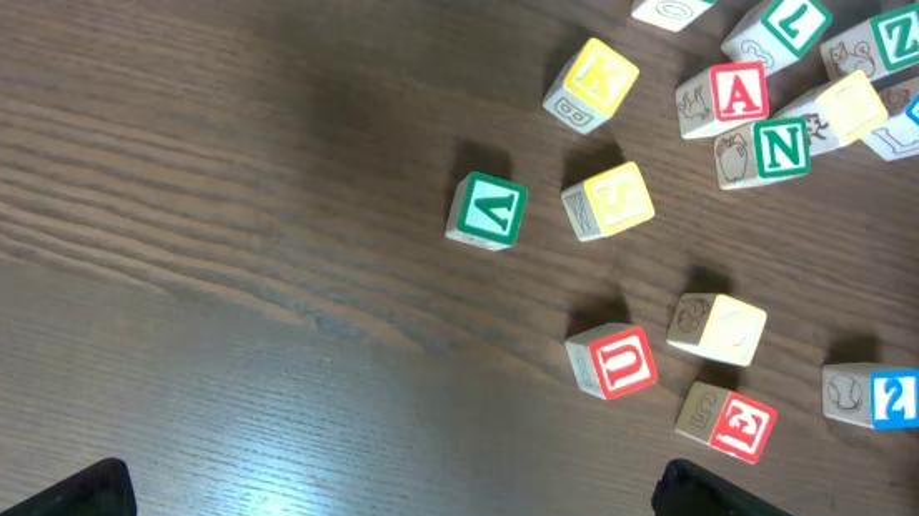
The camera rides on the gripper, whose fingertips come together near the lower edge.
In the pointing direction, the distance still to close between the jaws and the yellow block @ column 603, row 75 is 21.6 cm.
In the pointing direction, the distance still to close between the jaws and the pale block @ column 716, row 323 is 16.9 cm.
To be in line with the pale block @ column 716, row 323, the fingertips should slide 16.6 cm to the right.
I need to move sideways to line up with the yellow block @ column 603, row 75, and the move is 10.5 cm to the right.
